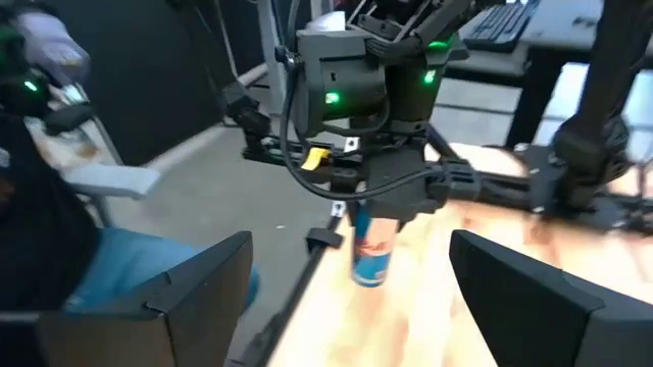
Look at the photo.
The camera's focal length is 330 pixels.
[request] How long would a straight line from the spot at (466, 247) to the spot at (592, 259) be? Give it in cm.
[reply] I get 53.5 cm.
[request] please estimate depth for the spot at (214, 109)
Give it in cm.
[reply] Looks like 262.4 cm.
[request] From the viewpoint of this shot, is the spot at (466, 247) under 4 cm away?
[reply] No
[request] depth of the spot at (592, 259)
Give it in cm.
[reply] About 48.3 cm.
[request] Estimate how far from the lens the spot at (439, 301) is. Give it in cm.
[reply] Its depth is about 45.0 cm.
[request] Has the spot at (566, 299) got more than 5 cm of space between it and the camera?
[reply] Yes
